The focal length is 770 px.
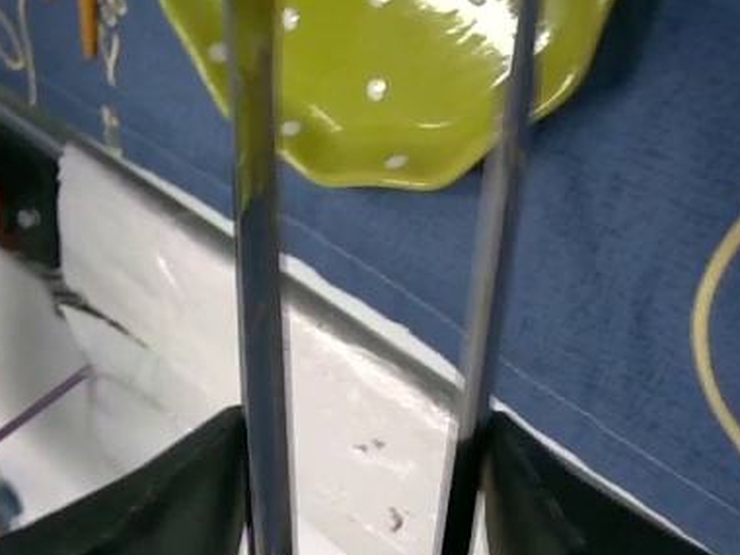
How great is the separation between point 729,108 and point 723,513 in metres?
0.115

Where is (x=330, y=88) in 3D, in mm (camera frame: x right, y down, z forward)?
(-13, -64, 264)

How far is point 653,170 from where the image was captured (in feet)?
0.664

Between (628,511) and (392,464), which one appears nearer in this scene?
(628,511)

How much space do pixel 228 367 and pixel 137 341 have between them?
9.1 cm

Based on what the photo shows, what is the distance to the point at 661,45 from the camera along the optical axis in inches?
7.55

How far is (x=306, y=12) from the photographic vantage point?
26.1cm

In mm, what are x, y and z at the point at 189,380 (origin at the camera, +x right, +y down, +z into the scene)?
(-97, 56, 413)

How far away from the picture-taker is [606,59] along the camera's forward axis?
20.2cm

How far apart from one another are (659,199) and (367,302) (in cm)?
12.2

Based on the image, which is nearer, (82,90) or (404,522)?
(404,522)

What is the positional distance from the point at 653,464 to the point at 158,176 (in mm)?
254

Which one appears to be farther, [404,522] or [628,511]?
[404,522]

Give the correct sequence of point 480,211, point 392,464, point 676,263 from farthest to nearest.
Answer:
point 392,464
point 480,211
point 676,263

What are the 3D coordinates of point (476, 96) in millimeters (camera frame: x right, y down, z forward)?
(31, -53, 227)

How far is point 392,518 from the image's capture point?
0.325 meters

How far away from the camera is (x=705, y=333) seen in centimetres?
20.5

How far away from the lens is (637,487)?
0.232 meters

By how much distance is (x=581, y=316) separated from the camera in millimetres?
229

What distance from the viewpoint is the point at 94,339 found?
0.478 metres

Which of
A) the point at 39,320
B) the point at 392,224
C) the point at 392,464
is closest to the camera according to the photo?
the point at 392,224

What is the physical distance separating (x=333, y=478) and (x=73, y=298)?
229 millimetres

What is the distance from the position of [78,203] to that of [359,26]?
23.8cm
